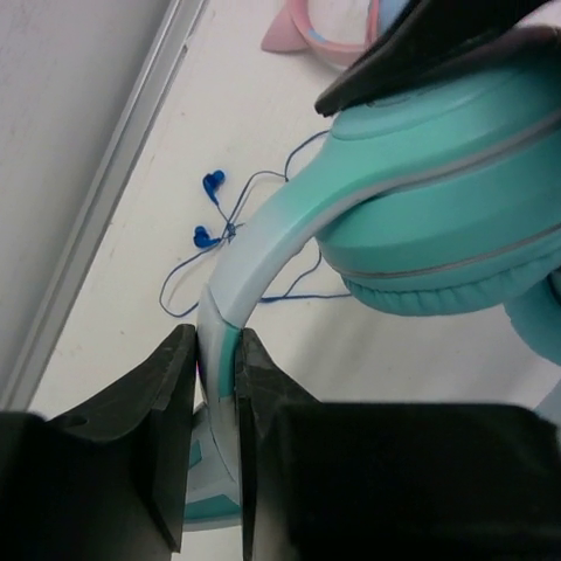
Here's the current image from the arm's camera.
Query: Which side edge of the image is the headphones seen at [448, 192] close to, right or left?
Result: right
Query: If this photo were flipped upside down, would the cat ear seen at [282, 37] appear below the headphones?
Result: yes
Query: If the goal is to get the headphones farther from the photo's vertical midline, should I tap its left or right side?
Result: left
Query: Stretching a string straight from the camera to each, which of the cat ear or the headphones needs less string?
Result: the headphones
